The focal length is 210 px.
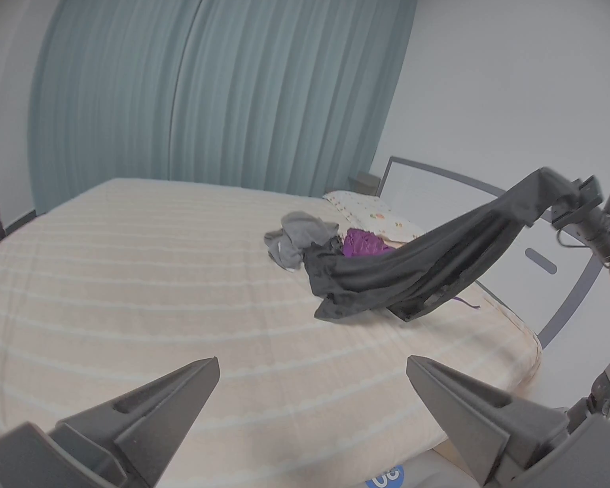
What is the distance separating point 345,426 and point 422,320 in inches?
14.58

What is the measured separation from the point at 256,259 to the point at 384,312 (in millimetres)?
382

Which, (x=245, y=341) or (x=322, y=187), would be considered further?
(x=322, y=187)

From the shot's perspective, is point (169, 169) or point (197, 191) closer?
point (197, 191)

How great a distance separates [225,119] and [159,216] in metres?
1.058

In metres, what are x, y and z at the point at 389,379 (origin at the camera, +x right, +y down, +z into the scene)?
(0.156, 0.249, 0.312)

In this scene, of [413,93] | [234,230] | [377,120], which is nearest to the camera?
[234,230]

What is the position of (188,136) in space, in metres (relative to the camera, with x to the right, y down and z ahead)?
(-0.880, -0.823, 1.345)

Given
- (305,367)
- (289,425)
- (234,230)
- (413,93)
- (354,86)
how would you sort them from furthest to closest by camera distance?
1. (354,86)
2. (413,93)
3. (234,230)
4. (305,367)
5. (289,425)

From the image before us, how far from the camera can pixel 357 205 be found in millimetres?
1172

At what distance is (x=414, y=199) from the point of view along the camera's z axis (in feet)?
3.986

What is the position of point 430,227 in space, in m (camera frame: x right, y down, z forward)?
(0.729, -0.108, 1.072)

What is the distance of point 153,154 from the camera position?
132.5 centimetres

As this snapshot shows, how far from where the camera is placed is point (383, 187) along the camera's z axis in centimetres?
154.5

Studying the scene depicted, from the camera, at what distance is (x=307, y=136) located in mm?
1558

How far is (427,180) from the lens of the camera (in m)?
1.127

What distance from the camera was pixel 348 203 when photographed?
4.081 feet

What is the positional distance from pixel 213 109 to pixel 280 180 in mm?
761

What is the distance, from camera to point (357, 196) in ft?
4.550

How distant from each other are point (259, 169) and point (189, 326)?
1.477 metres

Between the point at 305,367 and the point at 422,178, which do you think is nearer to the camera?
the point at 305,367

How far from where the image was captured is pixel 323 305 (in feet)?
1.501

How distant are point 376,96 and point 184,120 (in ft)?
5.064
